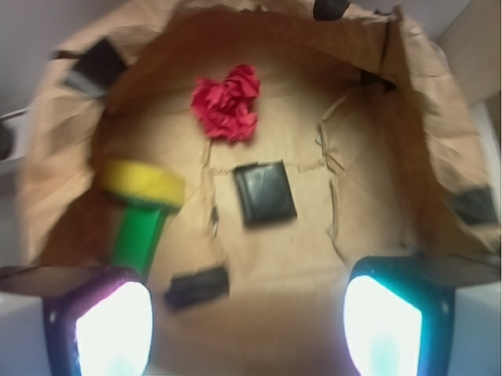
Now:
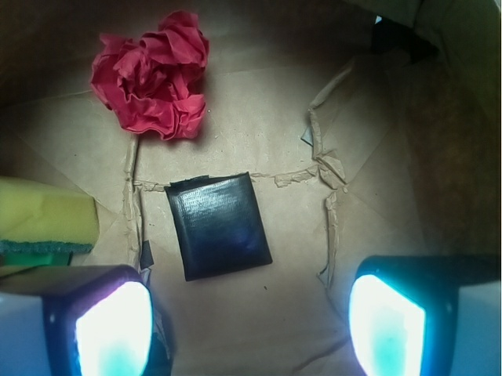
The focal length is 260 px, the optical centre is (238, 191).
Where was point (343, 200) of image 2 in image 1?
[343, 181]
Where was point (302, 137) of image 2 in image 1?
[315, 140]
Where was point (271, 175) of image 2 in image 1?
[295, 165]
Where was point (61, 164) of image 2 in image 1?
[159, 156]
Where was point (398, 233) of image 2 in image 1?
[380, 203]
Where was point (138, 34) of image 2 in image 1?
[214, 75]
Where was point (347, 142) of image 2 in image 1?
[345, 143]
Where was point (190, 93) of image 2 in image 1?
[248, 112]
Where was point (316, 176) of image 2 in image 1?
[325, 165]
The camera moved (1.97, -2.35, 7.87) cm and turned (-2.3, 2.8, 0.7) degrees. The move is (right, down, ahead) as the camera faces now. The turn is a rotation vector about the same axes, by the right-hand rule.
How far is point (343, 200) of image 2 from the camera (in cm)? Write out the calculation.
In image 1: (343, 181)
Lens distortion: small
With the camera's turn undone = (343, 181) rotated by (2.3, -2.8, -0.7) degrees = (329, 170)
Shift in y = 170 - 200 = -30 px
Pixels from centre = 170 - 191 = -21 px
Depth = (focal length * move down - pixels from centre * move ahead) / shift = (260 * (-2.35) - (-21) * 7.87) / (-30) = (-611 - (-165.27)) / (-30) = -445.73 / (-30) = 14.9 cm
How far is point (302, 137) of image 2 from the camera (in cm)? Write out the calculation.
In image 1: (315, 140)
Lens distortion: small
With the camera's turn undone = (315, 140) rotated by (2.3, -2.8, -0.7) degrees = (301, 129)
Shift in y = 129 - 137 = -8 px, too small to triangulate
Depth: about 14.5 cm
